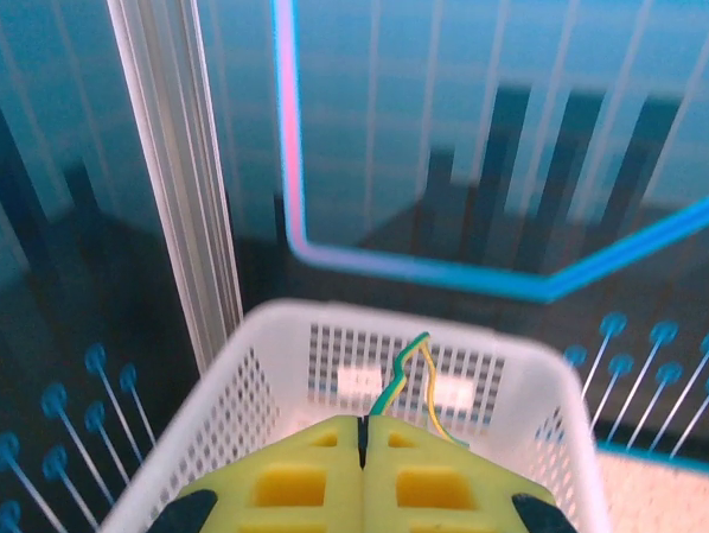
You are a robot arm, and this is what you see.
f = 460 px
Query: Work out how far the white perforated plastic basket at (x=250, y=379) is from the camera's viewpoint. Give it in m. Roughly is fine.
Result: around 0.37 metres
Query: The spot at (x=363, y=255) is how far from the camera in m? Roughly is fine.
Result: around 0.38 metres
Query: Please tell me the depth of the spot at (x=370, y=232) as seen from the camera. Give it in m. Roughly is fine.
Result: around 0.37 metres
Query: Please report the distance between the lens and the spot at (x=264, y=302). Give it in m. Roughly is fine.
Result: around 0.44 metres
Query: What's nearer the camera in this picture, the spot at (x=361, y=105) or the spot at (x=436, y=422)?
Result: the spot at (x=361, y=105)
